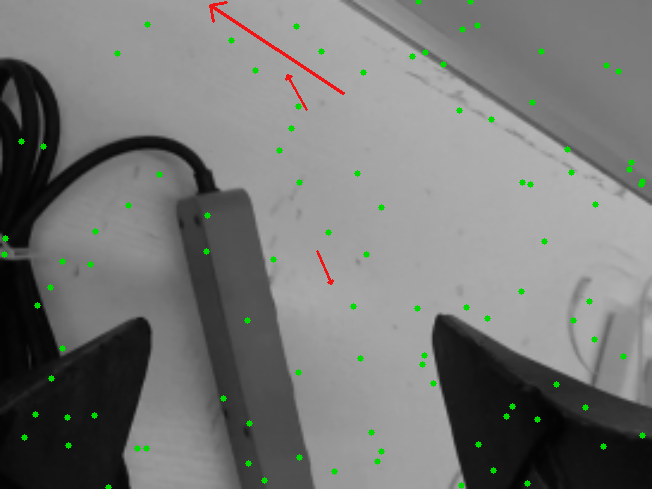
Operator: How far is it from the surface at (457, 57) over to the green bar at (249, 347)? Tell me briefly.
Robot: Looks like 10.5 in.
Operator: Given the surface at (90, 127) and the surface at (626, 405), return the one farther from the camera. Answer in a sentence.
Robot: The surface at (90, 127) sits farther back.
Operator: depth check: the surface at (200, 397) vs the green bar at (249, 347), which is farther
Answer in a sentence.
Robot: It's the surface at (200, 397).
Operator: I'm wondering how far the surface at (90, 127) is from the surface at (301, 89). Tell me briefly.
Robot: ~4.8 in
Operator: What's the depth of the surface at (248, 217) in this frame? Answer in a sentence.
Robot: It's about 8.8 in away.
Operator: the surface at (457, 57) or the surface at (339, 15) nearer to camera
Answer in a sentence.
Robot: The closer one is the surface at (339, 15).
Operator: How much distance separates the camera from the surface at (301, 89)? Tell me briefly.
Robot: 11.5 in.
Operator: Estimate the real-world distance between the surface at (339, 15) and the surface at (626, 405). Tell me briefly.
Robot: Roughly 11.2 in in a straight line.
